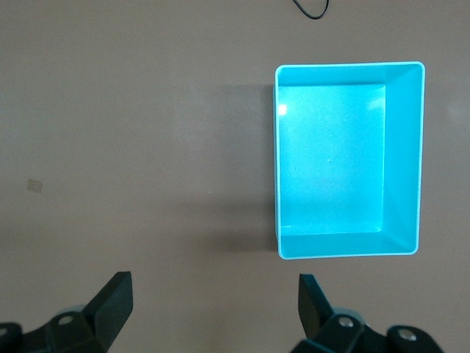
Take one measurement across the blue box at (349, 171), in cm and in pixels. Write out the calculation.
Physical size: about 31.8 cm
Opposite edges: (348, 64), (351, 255)
Apparent size = sqrt((351 - 348)^2 + (255 - 64)^2) = 191 px
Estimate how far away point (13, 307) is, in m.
0.592
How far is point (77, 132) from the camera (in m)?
0.556
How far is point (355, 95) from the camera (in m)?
0.550
